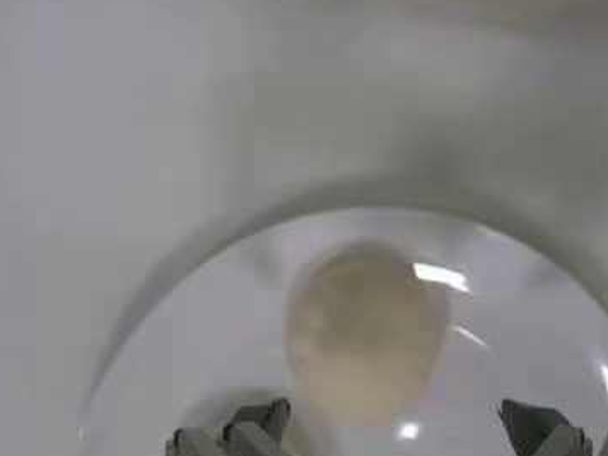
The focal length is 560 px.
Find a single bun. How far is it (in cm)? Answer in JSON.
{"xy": [368, 332], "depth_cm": 30.2}
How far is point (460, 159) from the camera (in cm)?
31.8
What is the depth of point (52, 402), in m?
0.295
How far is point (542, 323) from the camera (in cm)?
30.3
